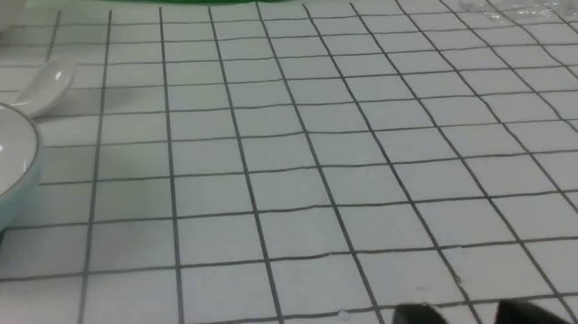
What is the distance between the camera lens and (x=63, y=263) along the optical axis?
12.12 inches

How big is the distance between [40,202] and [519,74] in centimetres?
39.0

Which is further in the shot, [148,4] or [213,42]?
[148,4]

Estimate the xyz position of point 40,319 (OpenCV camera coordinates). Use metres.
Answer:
(-0.119, 0.076, 0.277)

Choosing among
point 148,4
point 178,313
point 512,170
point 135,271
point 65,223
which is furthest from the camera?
point 148,4

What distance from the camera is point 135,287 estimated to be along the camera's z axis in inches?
11.71

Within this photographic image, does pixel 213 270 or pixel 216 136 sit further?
pixel 216 136

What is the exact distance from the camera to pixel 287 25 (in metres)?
0.575

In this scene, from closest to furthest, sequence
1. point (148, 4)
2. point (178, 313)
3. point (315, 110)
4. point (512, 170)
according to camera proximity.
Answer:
point (178, 313)
point (512, 170)
point (315, 110)
point (148, 4)

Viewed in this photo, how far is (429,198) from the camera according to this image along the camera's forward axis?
0.371m

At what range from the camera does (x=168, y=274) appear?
0.307 m

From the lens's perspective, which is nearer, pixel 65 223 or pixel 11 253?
pixel 11 253

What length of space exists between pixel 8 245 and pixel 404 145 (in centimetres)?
26.0

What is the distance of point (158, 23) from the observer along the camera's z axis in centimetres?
56.4

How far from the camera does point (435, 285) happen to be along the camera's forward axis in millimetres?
312

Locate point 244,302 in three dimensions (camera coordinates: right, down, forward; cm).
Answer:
(-2.2, 7.1, 29.4)

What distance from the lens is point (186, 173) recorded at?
37.7 cm

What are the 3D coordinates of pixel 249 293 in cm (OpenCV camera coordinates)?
(-2.0, 6.7, 29.9)

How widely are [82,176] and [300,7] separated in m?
0.324

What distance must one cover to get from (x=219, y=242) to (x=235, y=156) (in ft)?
0.275

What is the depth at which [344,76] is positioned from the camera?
495mm

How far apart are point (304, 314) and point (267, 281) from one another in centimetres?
2.8

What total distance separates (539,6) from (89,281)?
54.1 centimetres
